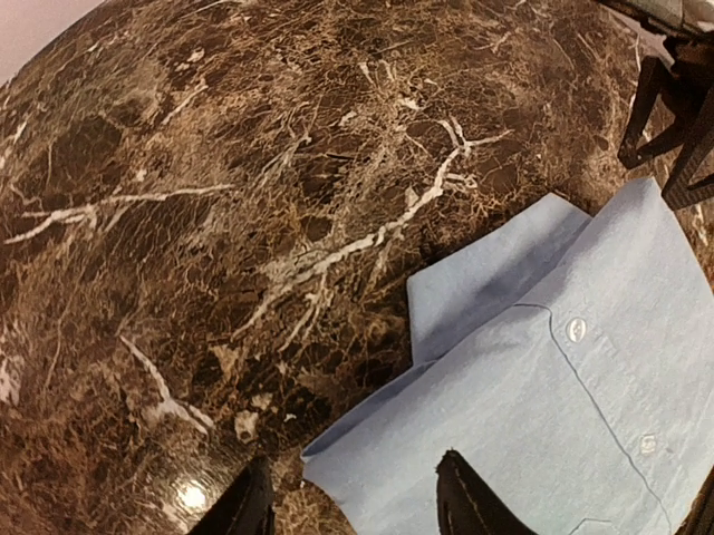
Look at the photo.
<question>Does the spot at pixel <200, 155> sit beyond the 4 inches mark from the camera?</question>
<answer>yes</answer>
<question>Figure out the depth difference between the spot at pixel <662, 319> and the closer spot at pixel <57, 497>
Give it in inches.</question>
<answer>1.3</answer>
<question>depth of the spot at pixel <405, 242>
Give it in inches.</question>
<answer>8.4</answer>
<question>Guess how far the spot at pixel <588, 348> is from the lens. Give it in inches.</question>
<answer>6.3</answer>
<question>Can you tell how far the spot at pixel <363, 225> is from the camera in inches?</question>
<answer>8.4</answer>
